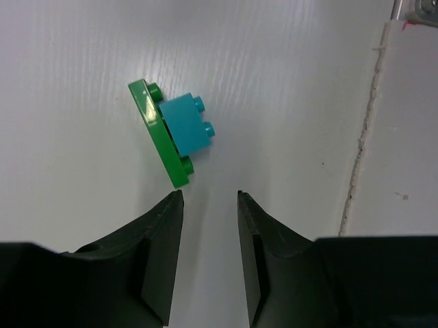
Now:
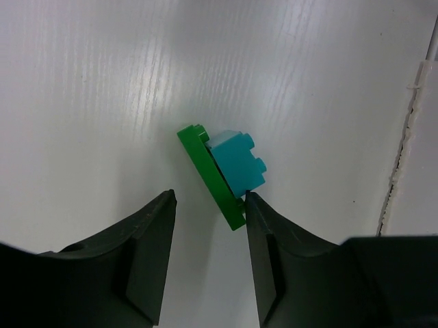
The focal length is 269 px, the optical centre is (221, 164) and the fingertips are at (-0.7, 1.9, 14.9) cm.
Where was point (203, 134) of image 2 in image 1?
[155, 92]
